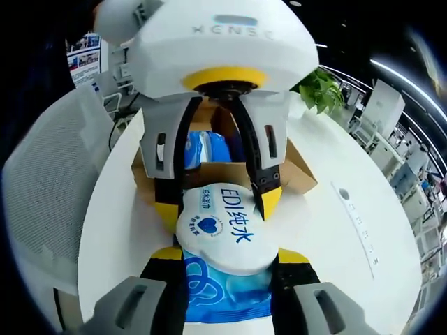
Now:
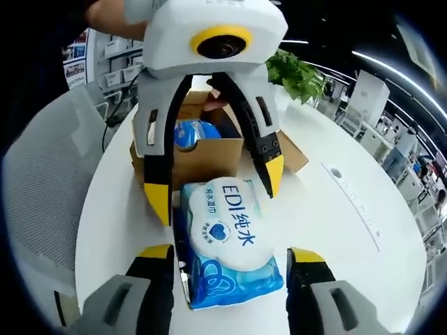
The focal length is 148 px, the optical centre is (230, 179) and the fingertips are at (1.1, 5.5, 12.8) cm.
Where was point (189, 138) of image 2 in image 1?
[195, 153]
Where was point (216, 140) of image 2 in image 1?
[219, 163]
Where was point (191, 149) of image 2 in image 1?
[195, 169]
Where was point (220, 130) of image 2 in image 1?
[228, 143]
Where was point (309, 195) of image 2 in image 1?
[312, 218]
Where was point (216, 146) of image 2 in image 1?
[219, 168]
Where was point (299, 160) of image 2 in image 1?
[307, 183]
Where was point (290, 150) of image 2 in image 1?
[298, 175]
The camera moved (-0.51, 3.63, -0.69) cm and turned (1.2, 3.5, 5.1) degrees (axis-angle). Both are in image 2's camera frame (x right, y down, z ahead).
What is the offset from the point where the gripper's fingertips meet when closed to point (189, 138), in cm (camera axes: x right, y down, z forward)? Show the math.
Same point in image 1: (195, 153)
Lens distortion: too large to triangulate
Depth ≈ 22.8 cm
Right of the camera ≈ -6.7 cm
Down from the camera ≈ -6.7 cm
From the fingertips = (right, down, depth) - fingertips = (-6.7, -6.7, 22.8) - (1.1, 5.5, 12.8) = (-7.8, -12.2, 10.0) cm
If I closed now, would that point be between the fingertips? no
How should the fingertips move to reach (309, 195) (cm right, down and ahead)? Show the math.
Same point in image 1: (312, 218)
Lens distortion: too large to triangulate
Depth ≈ 26.5 cm
Right of the camera ≈ 15.7 cm
Down from the camera ≈ 3.1 cm
From the fingertips = (right, down, depth) - fingertips = (15.7, 3.1, 26.5) - (1.1, 5.5, 12.8) = (14.6, -2.4, 13.7) cm
If I closed now, would that point be between the fingertips? no
